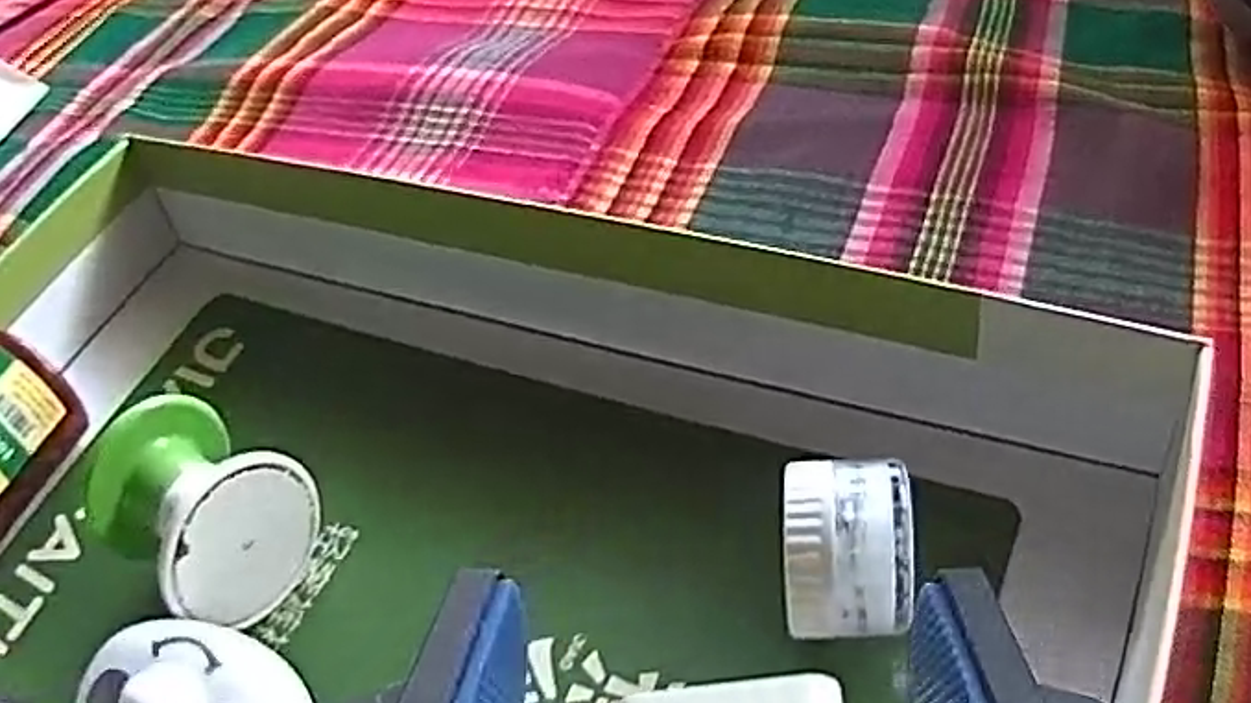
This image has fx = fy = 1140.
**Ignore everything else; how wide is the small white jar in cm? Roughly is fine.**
2 centimeters

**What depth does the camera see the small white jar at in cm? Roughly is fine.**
16 centimeters

